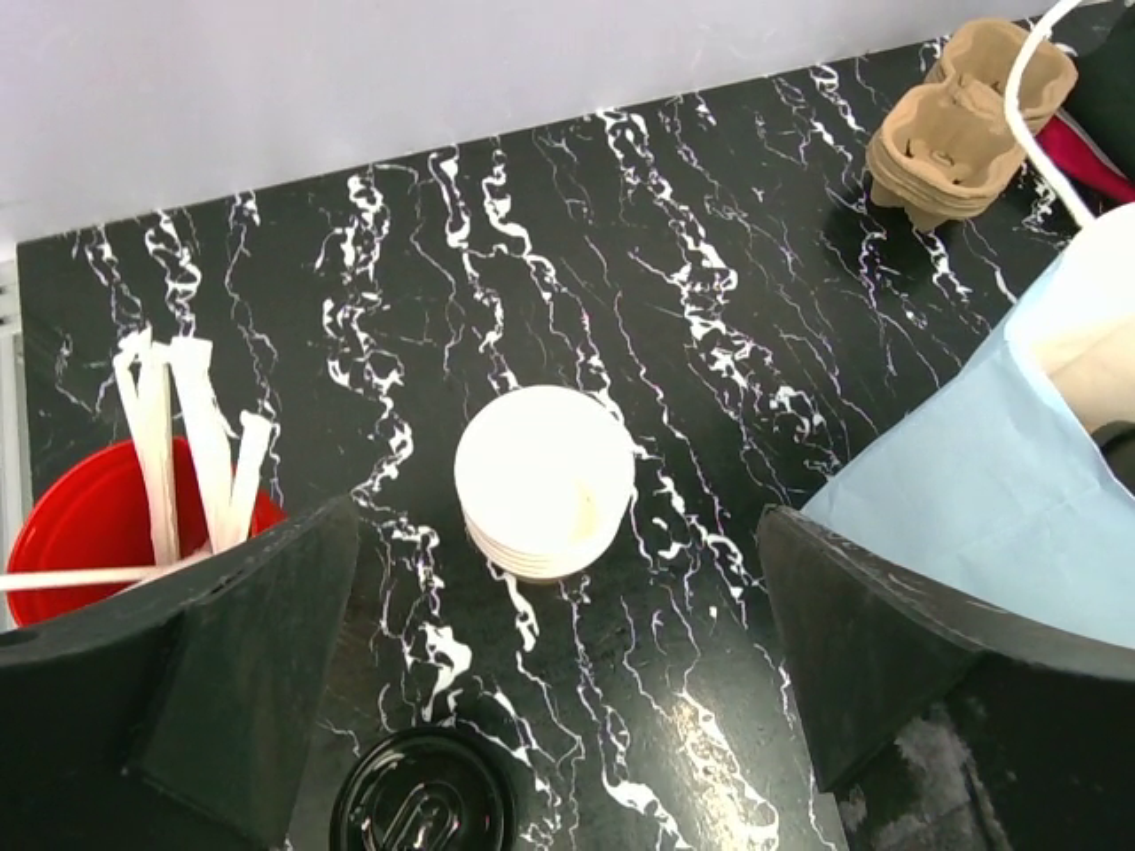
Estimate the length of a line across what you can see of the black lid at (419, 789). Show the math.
Real size ≈ 8.2 cm
Edge pixels: (341, 789), (508, 789)
Size in the image = 508 - 341 = 167 px
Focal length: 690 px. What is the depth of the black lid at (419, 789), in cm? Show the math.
Distance = focal length × real size / size in the image = 690 × 8.2 / 167 = 33.9 cm
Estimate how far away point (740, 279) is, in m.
0.563
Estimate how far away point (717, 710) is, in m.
0.431
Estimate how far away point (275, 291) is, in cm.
53.6
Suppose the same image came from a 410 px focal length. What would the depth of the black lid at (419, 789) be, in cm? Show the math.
Distance = focal length × real size / size in the image = 410 × 8.2 / 167 = 20.1 cm
